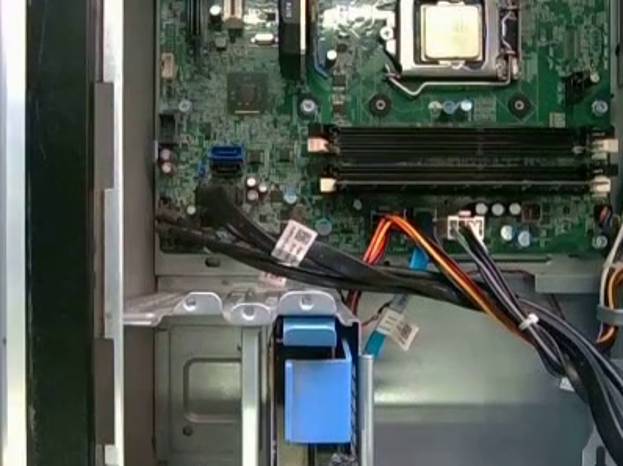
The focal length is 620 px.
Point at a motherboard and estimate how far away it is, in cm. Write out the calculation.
Location: (385, 39)
Edges: (158, 64), (609, 64)
Span in pixels = 609 − 158 = 451 px
Physical span ≈ 24.3 cm
Distance = focal length × physical span / span in pixels = 620 × 24.3 / 451 = 33.4 cm
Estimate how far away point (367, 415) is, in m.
0.201
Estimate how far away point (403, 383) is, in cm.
35.1
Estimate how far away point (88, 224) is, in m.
0.178
